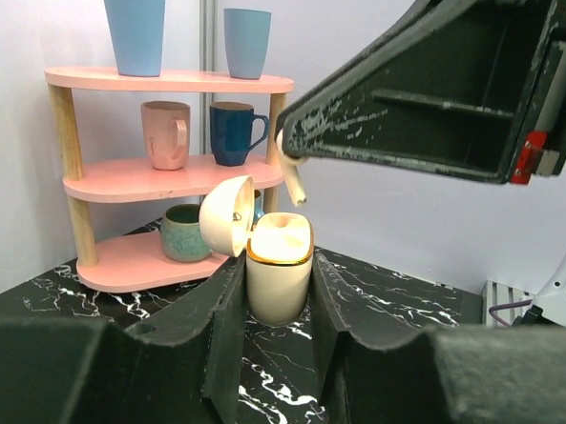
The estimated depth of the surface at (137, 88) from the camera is 52.1 cm.
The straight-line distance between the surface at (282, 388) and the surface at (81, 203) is 42.8 cm.
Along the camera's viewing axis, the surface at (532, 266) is 74.2 cm out.
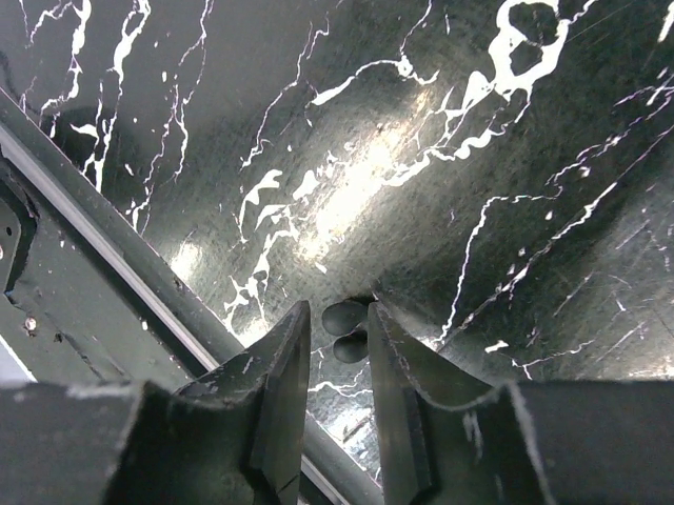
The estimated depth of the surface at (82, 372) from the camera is 27.1 cm.
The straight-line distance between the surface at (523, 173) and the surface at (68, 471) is 14.4 cm.
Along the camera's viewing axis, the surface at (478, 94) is 14.1 cm out.
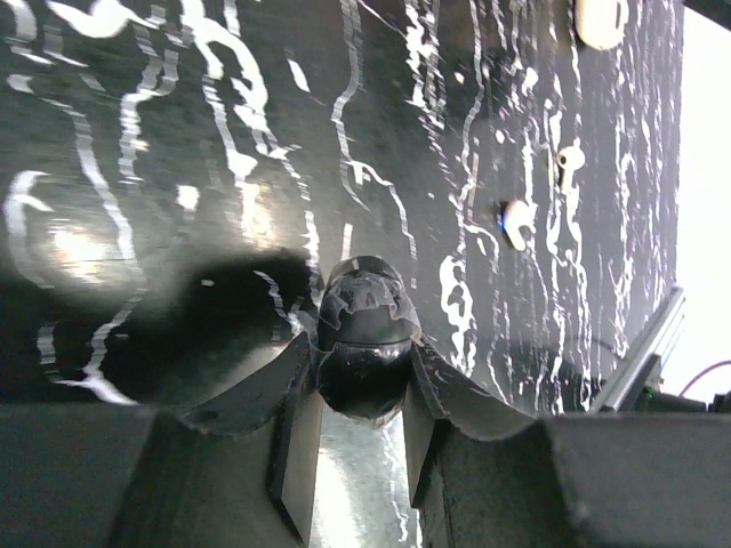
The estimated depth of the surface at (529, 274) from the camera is 29.7 cm.
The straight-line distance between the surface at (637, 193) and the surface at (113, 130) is 51.1 cm.
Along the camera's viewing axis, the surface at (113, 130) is 11.4 cm out.
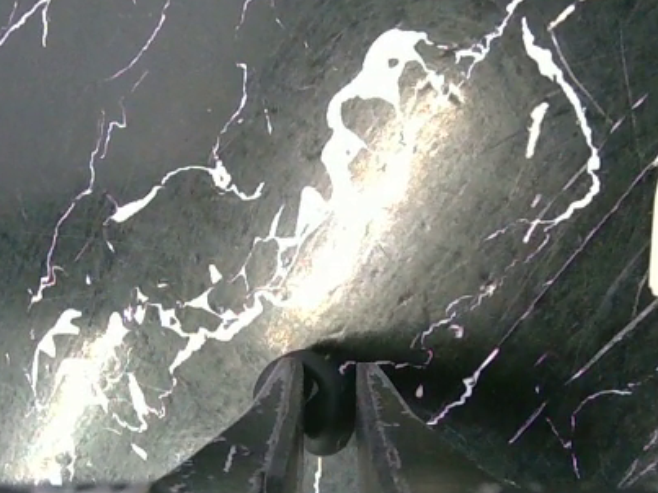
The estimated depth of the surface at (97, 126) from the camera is 18.3 cm.
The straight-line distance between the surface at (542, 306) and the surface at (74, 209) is 13.5 cm.
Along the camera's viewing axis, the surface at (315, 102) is 15.3 cm out.
